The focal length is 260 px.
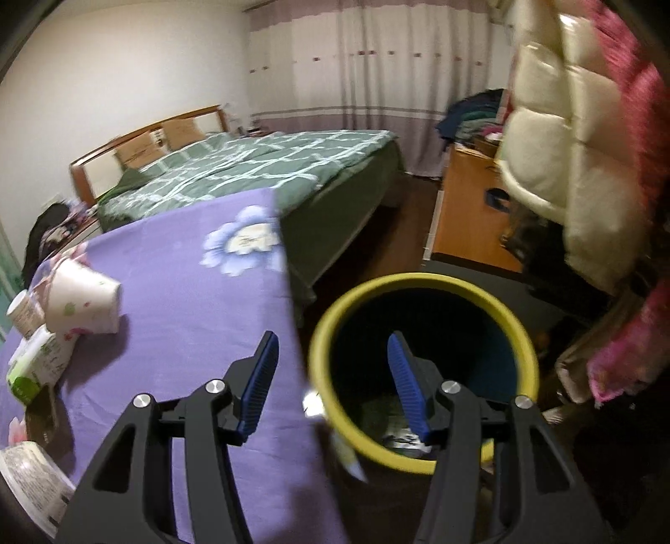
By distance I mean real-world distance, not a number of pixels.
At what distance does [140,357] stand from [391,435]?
0.348m

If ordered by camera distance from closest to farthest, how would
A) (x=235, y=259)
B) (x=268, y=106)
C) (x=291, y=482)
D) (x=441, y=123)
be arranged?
(x=291, y=482) < (x=235, y=259) < (x=441, y=123) < (x=268, y=106)

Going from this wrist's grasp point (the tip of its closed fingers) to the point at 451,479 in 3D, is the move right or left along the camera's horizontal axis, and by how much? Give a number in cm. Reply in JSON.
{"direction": "right", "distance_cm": 2.6}

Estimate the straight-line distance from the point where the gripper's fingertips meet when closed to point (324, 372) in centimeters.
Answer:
9.9

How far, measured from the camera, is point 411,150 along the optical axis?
246.9 centimetres

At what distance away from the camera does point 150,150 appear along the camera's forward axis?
68.39 inches

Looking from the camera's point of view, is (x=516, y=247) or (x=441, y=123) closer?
(x=516, y=247)

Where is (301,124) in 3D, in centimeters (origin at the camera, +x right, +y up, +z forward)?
(-37.9, 189.1, 282.3)

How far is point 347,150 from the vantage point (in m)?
1.350

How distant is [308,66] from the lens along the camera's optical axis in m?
2.322

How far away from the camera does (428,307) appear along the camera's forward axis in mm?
315

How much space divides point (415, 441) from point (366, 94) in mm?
3033

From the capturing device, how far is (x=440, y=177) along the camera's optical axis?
250.1 centimetres

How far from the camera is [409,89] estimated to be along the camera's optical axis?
209.8 cm

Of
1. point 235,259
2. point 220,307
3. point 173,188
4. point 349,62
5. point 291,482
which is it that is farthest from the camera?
point 349,62

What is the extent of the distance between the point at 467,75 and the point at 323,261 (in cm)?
258.6

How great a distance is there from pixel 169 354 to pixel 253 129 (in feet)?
11.907

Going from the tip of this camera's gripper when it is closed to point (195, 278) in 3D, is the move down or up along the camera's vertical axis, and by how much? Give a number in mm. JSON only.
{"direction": "up", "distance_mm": 33}

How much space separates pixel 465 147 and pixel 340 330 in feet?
6.057

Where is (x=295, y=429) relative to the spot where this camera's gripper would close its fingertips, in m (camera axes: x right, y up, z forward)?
(-0.024, -0.060, 0.010)

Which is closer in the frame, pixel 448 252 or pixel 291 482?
pixel 291 482

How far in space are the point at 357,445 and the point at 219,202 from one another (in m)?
0.379

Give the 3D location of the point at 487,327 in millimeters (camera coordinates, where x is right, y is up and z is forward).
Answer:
(192, -66, 272)

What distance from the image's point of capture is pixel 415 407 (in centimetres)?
7.3

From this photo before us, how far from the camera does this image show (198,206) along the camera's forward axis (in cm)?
37.3

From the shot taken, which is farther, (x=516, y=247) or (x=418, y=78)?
(x=418, y=78)

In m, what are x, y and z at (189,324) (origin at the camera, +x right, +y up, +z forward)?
(-0.130, -0.046, 0.206)
